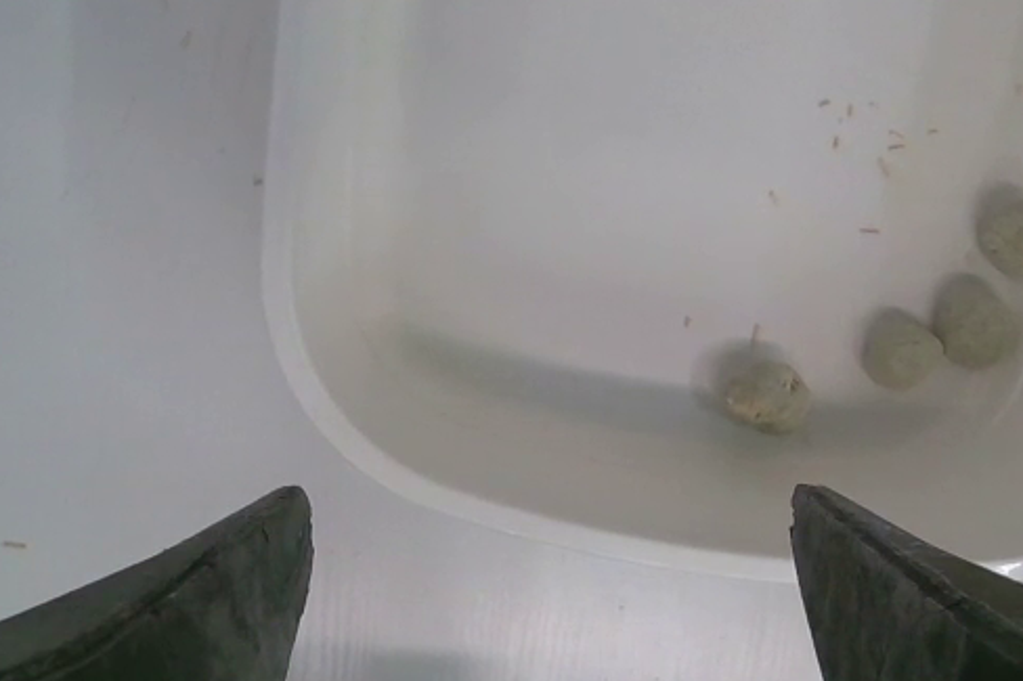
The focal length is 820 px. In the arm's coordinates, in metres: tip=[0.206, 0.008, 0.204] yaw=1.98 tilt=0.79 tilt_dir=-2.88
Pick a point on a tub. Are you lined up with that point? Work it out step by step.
Tub: at (516, 216)
Where the gripper would land if lowered straight down: (491, 409)
Error right in the picture ≈ 0.012 m
Error up in the picture ≈ 0.078 m
Picture right, in the arm's axes = (cos(yaw), sin(yaw)) = (cos(1.98), sin(1.98)) = (-0.398, 0.917)
Picture up, in the arm's axes = (-sin(yaw), cos(yaw)) = (-0.917, -0.398)
Move = error right × picture right + error up × picture up = 0.012 × (-0.398, 0.917) + 0.078 × (-0.917, -0.398) = (-0.076, -0.020) m
Goal = tip + move = (0.206, 0.008) + (-0.076, -0.020) = (0.130, -0.012) m
Distance to move = √((-0.076)² + (-0.020)²) = 0.079 m
Lined up (within 0.02 m)? 0.079 ≥ 0.02, so no
